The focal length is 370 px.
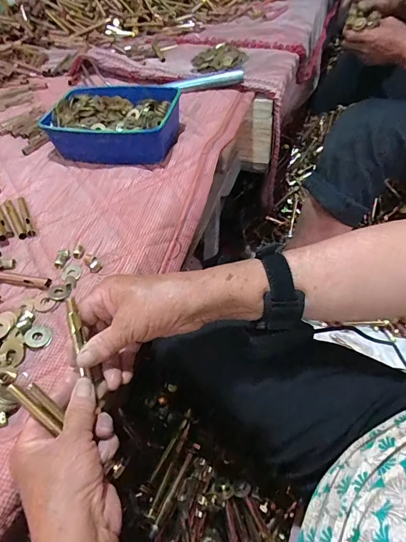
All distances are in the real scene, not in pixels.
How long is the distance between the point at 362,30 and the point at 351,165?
12.93 inches

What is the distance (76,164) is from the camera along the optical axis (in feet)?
1.97

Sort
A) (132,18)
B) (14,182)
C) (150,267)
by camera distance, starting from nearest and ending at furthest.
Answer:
(150,267), (14,182), (132,18)

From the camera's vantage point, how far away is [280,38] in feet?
2.99

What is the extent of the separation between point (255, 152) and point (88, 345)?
25.21 inches

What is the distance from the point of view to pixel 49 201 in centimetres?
53.4

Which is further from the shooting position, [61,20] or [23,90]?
[61,20]

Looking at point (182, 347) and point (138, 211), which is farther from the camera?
point (138, 211)

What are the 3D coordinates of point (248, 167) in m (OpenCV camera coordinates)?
(0.107, -0.241, 0.859)

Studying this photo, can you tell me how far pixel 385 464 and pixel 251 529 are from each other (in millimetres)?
303

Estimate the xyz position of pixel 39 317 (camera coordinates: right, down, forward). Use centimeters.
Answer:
(-18.0, 5.1, 40.4)

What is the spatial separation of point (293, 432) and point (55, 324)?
0.28 meters

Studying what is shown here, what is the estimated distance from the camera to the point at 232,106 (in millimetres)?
695

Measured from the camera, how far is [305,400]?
37.5 cm

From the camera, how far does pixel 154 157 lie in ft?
1.89

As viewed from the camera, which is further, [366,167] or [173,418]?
[366,167]

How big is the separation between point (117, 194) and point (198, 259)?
0.57 meters

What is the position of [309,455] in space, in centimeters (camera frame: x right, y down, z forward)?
(11.1, 19.1, 38.1)

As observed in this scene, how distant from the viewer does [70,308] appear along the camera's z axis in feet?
1.07

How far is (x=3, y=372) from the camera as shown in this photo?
35.8cm

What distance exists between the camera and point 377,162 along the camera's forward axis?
70.2cm

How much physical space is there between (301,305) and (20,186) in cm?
46.8

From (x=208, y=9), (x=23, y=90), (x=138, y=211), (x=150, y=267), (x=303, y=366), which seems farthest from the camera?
(x=208, y=9)
